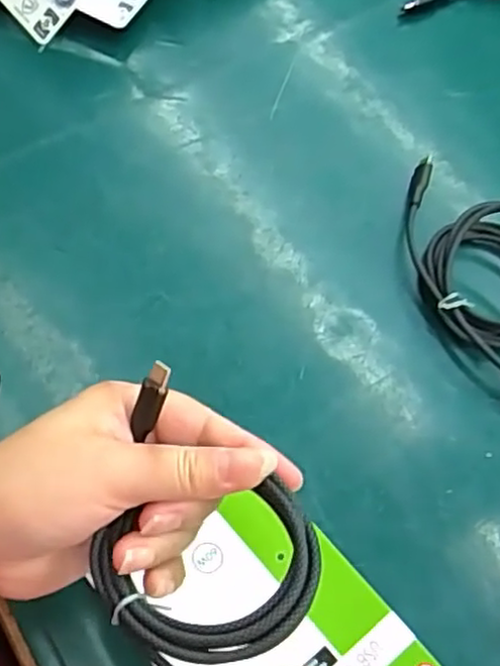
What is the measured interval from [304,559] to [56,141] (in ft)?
1.019

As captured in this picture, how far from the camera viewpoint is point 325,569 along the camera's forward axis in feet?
1.048

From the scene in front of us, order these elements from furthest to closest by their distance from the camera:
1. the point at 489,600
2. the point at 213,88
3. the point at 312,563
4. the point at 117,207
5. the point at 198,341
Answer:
the point at 213,88 → the point at 117,207 → the point at 198,341 → the point at 489,600 → the point at 312,563

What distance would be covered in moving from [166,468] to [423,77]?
35.2 centimetres

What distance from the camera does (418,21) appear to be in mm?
512

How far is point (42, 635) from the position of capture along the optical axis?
0.295 meters

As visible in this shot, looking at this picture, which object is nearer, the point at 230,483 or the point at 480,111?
the point at 230,483

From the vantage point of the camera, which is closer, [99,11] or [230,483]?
[230,483]

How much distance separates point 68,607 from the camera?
30.6cm

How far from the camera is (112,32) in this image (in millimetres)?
473

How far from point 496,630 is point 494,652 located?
0.034ft

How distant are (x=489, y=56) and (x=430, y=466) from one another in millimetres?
297

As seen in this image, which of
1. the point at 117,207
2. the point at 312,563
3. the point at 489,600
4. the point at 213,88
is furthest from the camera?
the point at 213,88

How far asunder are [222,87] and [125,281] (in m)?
0.153

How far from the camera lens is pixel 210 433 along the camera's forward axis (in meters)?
0.262

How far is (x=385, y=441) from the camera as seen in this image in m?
0.354

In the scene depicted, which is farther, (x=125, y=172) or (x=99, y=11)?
(x=99, y=11)

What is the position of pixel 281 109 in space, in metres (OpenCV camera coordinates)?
(0.018, -0.136, 0.455)

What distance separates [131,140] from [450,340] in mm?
222

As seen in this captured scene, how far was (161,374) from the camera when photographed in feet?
0.838

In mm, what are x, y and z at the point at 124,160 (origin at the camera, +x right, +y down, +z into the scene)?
(-75, -101, 429)

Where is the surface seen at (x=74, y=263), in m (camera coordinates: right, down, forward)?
(-0.098, -0.038, 0.390)

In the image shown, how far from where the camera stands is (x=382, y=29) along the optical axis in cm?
50.2
